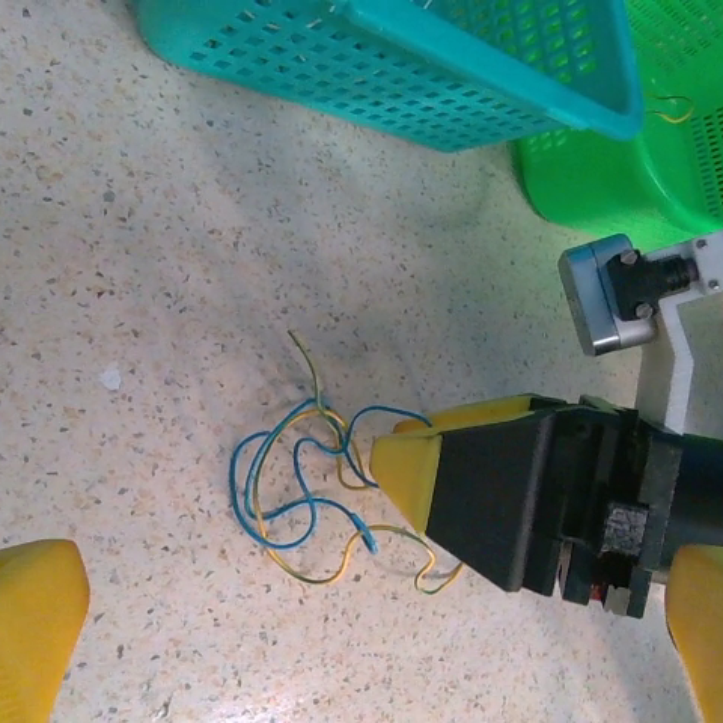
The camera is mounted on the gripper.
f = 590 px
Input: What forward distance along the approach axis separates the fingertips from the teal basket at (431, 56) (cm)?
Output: around 16.0 centimeters
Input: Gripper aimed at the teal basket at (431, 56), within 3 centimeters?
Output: no
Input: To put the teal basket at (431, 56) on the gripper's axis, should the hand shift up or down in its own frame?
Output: up
